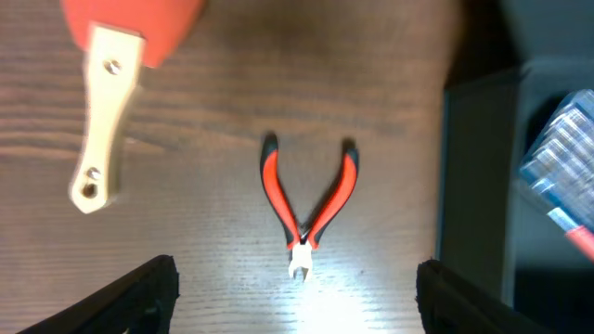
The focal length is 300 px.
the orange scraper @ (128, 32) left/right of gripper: left
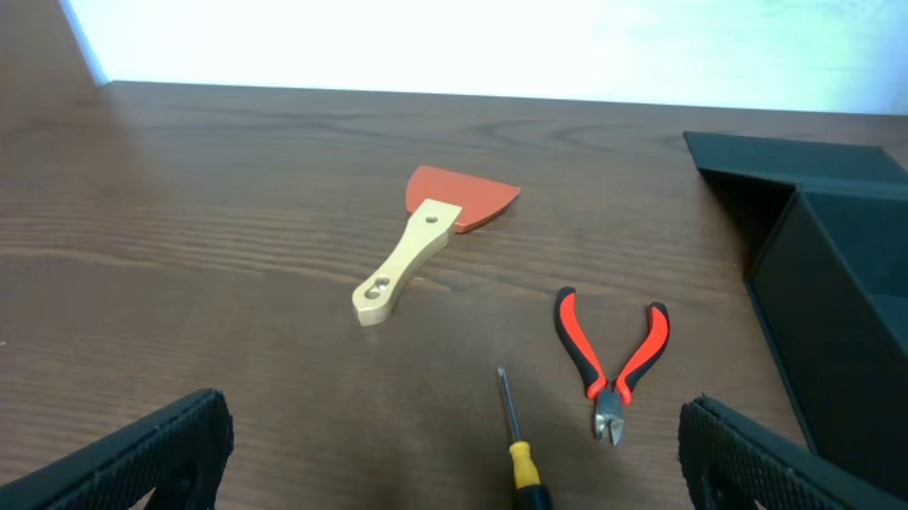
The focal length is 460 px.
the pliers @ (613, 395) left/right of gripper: right
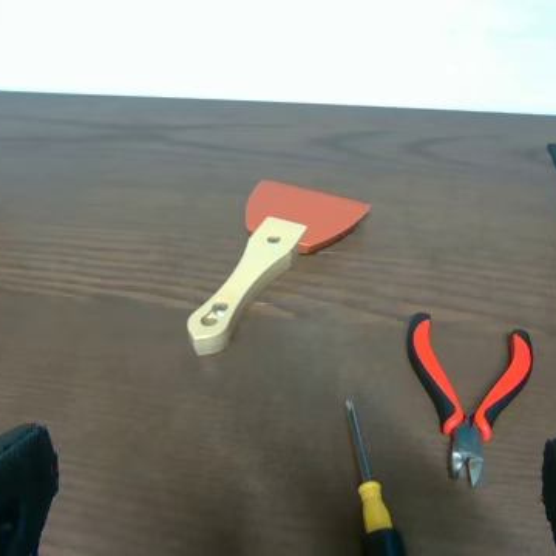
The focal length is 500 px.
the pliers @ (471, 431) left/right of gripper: right
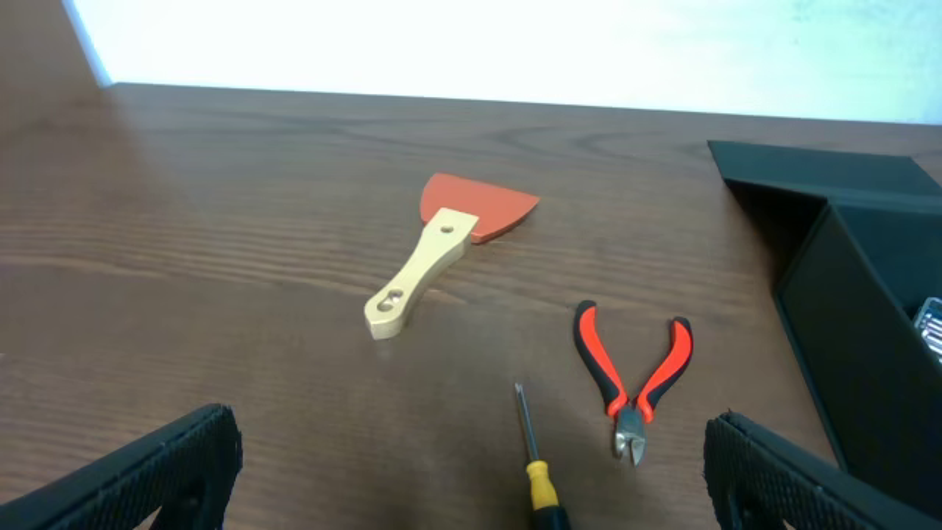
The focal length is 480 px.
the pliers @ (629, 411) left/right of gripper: right
